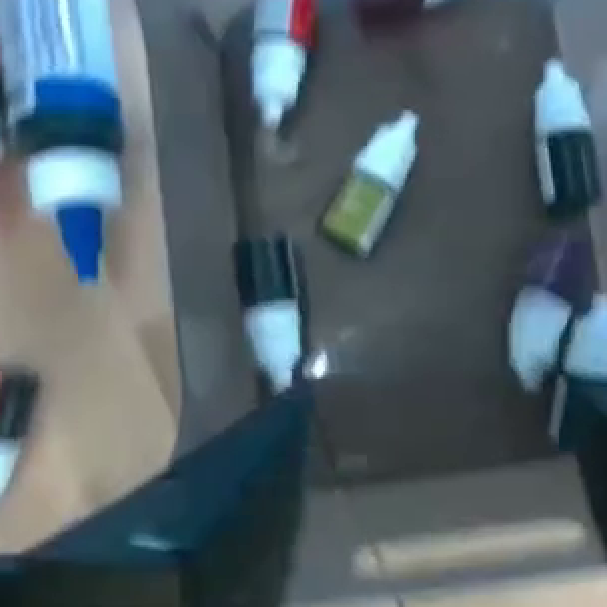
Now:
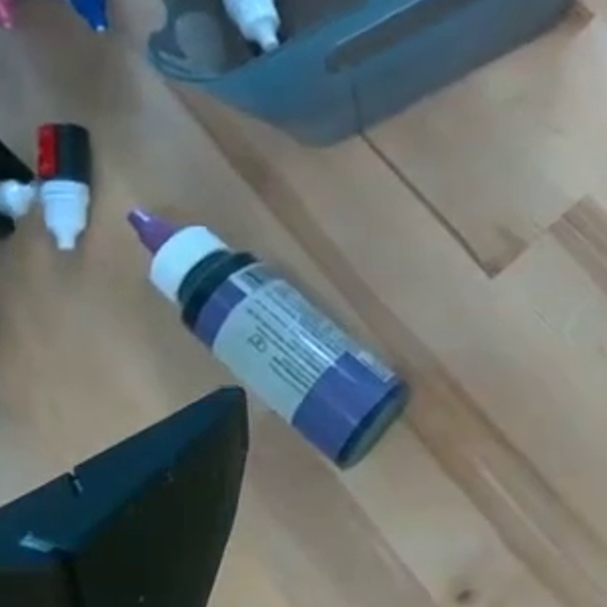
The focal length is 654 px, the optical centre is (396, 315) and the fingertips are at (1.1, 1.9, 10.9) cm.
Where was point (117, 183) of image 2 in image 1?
[57, 441]
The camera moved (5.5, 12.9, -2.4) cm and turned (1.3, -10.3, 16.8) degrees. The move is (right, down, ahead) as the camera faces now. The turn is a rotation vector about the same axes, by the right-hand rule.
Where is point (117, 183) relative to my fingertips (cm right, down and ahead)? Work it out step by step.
Same point in image 1: (57, 441)
Lens distortion: small
With the camera's turn undone = (57, 441) rotated by (-1.3, 10.3, -16.8) degrees = (240, 518)
Parallax in y = 518 − 183 = 335 px
Pixels from centre = 518 − 315 = 203 px
Depth = (focal length × move down − pixels from centre × move ahead) / parallax = (654 × 12.9 − 203 × (-2.4)) / 335 = (8436.6 − (-487.2)) / 335 = 8923.8 / 335 = 26.6 cm
Right of the camera ≈ -11.5 cm
Down from the camera ≈ -5.5 cm
From the fingertips = (right, down, depth) − fingertips = (-11.5, -5.5, 26.6) − (1.1, 1.9, 10.9) = (-12.6, -7.4, 15.7) cm
Between the fingers? no
